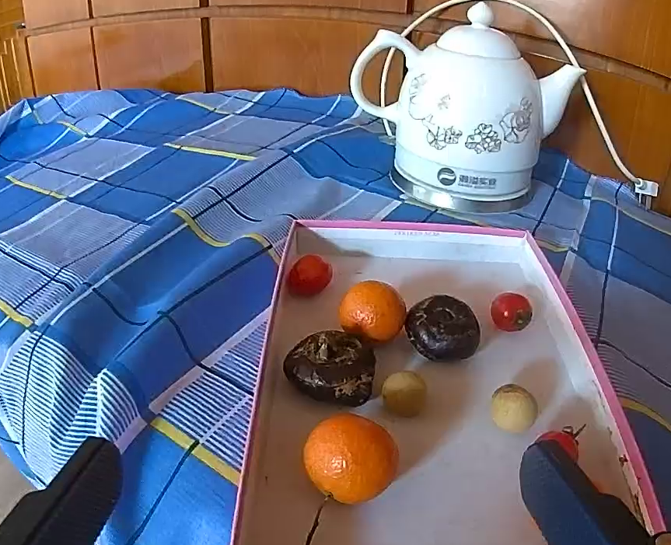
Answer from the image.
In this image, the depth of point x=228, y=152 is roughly 55.4 centimetres.
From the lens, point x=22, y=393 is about 26.5 centimetres away.
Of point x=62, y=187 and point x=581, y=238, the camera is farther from point x=62, y=187.
